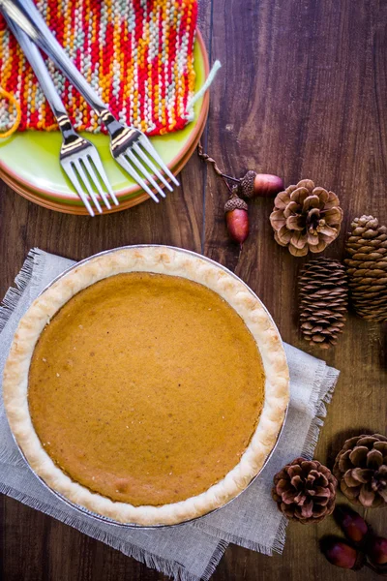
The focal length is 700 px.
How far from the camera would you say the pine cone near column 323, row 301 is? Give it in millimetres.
593 mm
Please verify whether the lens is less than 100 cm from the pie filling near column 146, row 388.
yes
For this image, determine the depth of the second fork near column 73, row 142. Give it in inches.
22.5 in
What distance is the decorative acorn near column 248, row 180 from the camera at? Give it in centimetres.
59.9 cm
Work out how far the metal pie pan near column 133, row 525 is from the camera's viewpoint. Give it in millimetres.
564 mm
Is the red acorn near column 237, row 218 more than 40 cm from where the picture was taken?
yes
